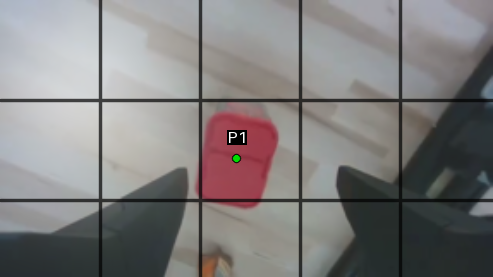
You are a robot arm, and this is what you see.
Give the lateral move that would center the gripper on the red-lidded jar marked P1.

left by 1.6 cm

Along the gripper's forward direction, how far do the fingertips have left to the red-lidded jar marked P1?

5.6 cm

